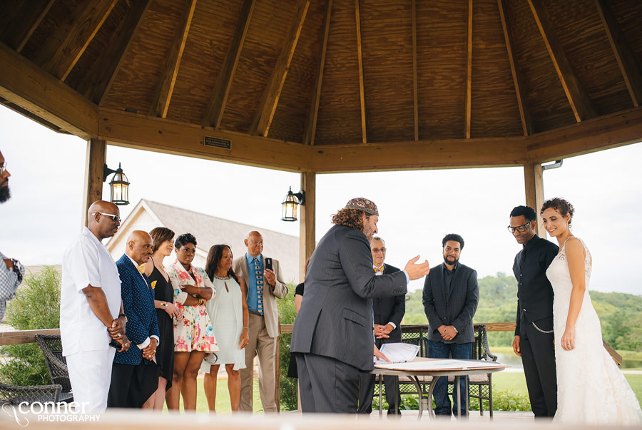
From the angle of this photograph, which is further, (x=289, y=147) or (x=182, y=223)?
(x=182, y=223)

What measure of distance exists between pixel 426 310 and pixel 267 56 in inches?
131

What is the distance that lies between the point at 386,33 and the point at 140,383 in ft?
14.6

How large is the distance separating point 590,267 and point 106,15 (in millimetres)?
4446

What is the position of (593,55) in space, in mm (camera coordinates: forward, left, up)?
(5617, -2849, 1673)

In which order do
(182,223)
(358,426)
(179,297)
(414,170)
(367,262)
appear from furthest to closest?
(182,223)
(414,170)
(179,297)
(367,262)
(358,426)

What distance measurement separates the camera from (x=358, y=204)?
10.5ft

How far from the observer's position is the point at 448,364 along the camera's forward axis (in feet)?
9.83

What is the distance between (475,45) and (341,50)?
151cm

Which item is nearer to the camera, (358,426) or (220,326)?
(358,426)

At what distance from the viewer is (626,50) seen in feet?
17.9

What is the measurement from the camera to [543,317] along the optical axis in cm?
367

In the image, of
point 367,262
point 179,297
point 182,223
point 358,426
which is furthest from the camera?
point 182,223

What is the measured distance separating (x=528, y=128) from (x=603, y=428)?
600 centimetres

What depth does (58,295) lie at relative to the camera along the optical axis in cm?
746

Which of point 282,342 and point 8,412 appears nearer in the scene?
point 8,412

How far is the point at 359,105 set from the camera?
260 inches

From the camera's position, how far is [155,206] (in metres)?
13.3

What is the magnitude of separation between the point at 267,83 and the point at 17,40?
267cm

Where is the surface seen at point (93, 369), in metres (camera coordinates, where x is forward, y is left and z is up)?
(2.99, 1.27, -0.86)

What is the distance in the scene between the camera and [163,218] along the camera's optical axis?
13.3 metres

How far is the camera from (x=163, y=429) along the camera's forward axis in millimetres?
734

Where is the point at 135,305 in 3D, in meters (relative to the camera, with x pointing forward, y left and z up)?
(3.56, 1.23, -0.60)
